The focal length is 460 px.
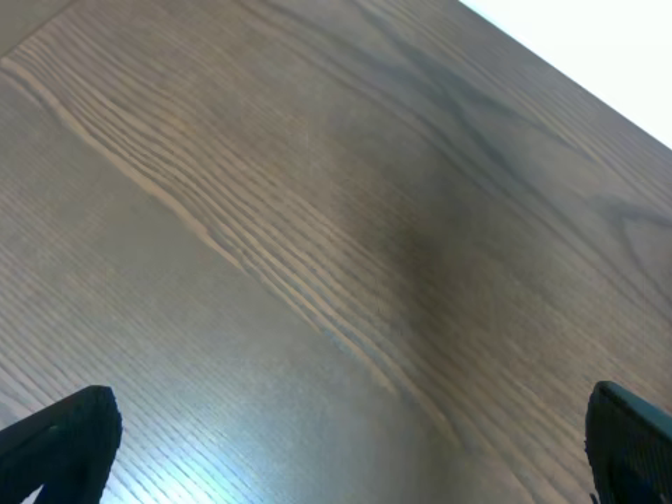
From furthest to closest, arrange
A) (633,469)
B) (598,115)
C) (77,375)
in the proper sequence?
1. (598,115)
2. (77,375)
3. (633,469)

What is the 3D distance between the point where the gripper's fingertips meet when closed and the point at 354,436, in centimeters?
27.6

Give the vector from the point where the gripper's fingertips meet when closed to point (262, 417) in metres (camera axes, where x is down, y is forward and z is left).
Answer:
(0.093, 0.250, 0.055)

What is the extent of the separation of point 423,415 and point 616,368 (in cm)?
17.2

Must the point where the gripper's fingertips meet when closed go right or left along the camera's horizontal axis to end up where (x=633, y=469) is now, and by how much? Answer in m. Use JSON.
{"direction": "right", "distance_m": 0.052}

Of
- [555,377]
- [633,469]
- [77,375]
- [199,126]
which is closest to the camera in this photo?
[633,469]

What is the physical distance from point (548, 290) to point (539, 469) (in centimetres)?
14.5

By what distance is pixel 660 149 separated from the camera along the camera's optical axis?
0.444m

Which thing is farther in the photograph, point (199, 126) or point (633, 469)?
point (199, 126)

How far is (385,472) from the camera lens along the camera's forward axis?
1.127 feet

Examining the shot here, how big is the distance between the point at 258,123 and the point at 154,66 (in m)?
0.112

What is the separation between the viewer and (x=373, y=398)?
357mm

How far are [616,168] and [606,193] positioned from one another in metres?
0.030

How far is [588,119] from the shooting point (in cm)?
44.4

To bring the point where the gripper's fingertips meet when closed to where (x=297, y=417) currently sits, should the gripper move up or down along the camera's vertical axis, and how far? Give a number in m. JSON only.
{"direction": "down", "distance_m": 0.093}

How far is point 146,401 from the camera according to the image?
341 millimetres

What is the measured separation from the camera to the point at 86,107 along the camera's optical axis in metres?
0.398

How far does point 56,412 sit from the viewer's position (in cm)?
8.0

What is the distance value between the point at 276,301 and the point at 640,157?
1.230ft

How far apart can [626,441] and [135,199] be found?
15.02 inches

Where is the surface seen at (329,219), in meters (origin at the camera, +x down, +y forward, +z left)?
(-0.028, 0.392, 0.006)

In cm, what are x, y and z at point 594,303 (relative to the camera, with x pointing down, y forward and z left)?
(4.5, 39.5, -22.5)

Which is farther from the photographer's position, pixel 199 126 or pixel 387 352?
pixel 199 126

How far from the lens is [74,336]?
1.141 ft

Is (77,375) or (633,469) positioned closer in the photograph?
(633,469)

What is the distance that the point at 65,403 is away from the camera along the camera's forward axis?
0.273 ft

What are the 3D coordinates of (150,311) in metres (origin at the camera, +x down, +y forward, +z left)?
(0.047, 0.358, 0.147)
